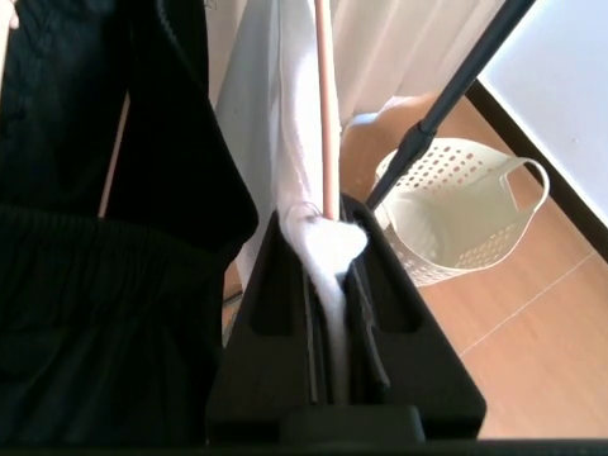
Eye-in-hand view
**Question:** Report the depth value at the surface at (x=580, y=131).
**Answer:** About 124.8 cm

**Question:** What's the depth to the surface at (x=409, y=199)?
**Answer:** About 130.4 cm

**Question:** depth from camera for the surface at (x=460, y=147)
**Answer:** About 110.0 cm

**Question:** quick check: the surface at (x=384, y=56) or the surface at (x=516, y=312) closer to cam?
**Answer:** The surface at (x=384, y=56)

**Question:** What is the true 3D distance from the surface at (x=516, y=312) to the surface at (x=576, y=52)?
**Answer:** About 75.3 cm

